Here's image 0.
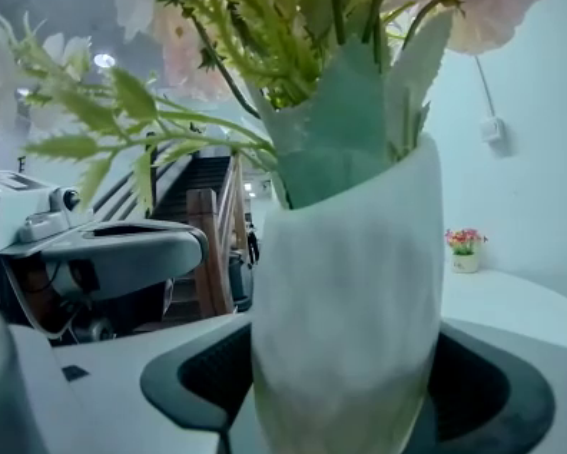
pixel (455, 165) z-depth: 79 cm.
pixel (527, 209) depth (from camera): 45 cm.
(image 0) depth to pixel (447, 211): 88 cm.
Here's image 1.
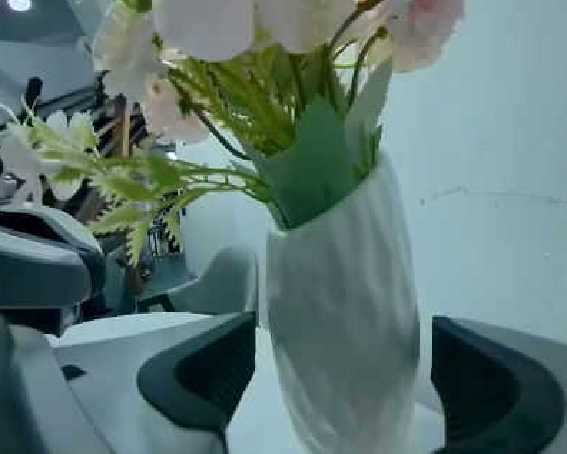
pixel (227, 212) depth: 271 cm.
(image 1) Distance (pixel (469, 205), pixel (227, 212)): 262 cm.
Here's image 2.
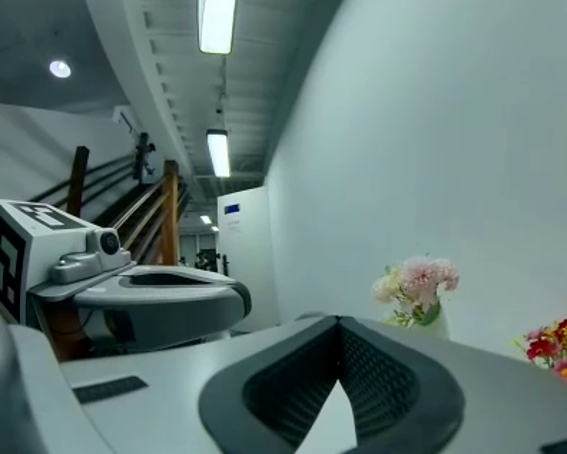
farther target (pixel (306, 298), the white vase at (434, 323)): Pixel (306, 298).
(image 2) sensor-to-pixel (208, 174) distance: 375 cm.
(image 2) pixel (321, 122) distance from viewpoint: 104 cm.
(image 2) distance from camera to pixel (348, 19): 68 cm.
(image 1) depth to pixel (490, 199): 26 cm.
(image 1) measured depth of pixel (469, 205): 30 cm.
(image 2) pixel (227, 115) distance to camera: 231 cm.
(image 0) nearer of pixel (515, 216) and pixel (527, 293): Pixel (527, 293).
